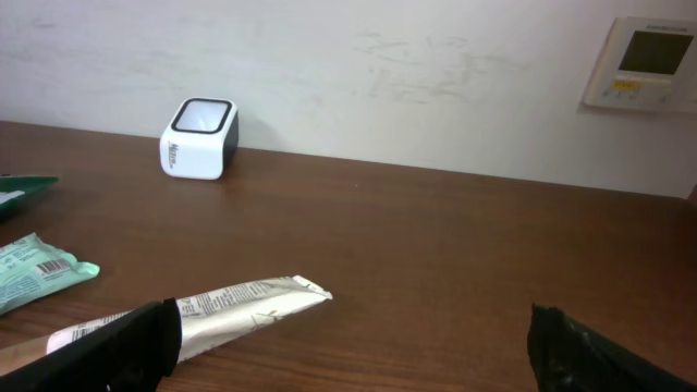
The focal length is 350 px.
(1) Tell me the sideways distance I'd have to cover to line up with the mint-green pouch at 39,268. Reply in plain English.
Solution: Around 264 mm left.
(2) Range to the mint-green pouch at 39,268? Reply in plain English.
Solution: It's 301 mm away.
